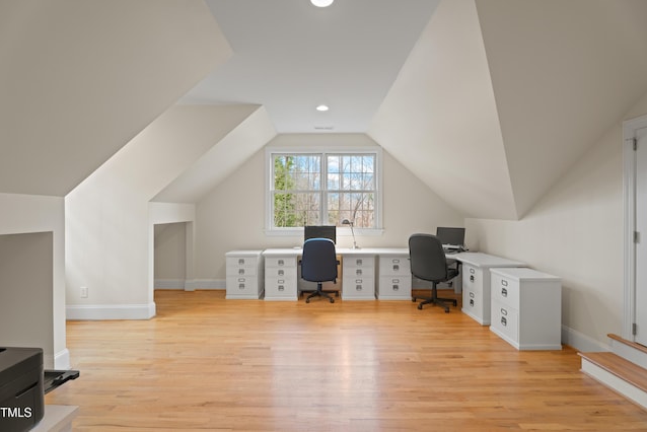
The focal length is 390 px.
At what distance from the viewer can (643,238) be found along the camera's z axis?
9.15ft

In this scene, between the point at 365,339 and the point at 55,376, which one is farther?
the point at 365,339

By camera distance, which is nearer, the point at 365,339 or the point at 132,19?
the point at 132,19

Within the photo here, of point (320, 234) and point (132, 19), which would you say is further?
point (320, 234)

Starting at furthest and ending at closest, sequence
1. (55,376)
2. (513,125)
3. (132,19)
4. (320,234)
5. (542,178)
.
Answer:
(320,234) > (542,178) > (513,125) > (132,19) > (55,376)

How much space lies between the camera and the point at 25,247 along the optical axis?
2.88m

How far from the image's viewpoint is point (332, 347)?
3546 mm

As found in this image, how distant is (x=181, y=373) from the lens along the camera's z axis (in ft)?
9.82

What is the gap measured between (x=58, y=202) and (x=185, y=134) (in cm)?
174

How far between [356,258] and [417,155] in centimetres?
166

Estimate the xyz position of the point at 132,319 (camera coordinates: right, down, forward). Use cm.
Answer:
(-221, 120, 451)

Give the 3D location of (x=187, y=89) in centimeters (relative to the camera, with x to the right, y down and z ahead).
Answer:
(-106, -98, 302)

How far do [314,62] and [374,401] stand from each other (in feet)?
8.71

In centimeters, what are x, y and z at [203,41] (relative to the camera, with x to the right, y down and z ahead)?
(-83, -121, 269)

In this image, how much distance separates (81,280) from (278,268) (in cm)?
239

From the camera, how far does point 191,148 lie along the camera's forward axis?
448cm

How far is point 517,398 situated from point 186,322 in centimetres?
337

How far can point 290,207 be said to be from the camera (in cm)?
639

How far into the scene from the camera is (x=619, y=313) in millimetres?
3015

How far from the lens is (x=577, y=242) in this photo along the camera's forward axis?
347 centimetres

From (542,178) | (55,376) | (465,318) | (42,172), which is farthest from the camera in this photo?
(465,318)

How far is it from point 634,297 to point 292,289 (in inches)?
152

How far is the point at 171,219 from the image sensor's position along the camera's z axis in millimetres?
5254
